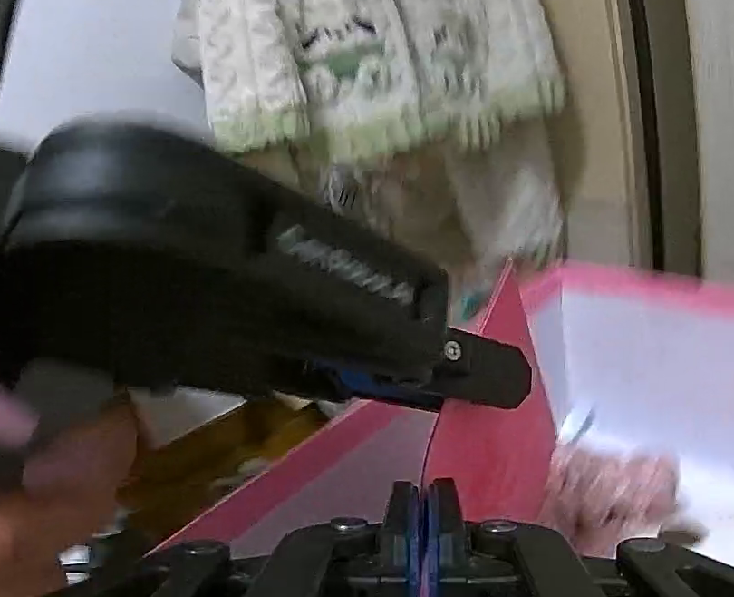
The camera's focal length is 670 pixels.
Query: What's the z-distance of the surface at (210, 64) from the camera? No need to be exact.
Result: Estimated at 85 cm.
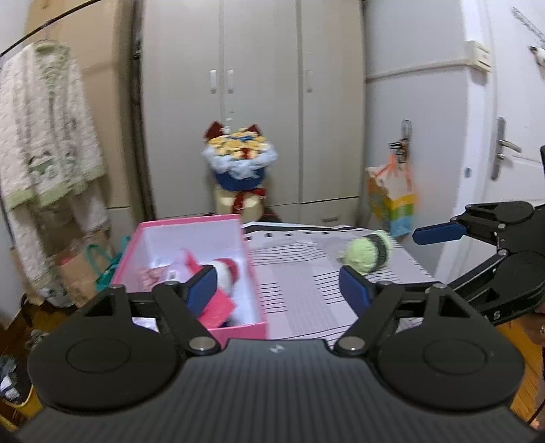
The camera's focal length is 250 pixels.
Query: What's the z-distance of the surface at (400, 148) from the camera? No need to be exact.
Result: Estimated at 91 cm.
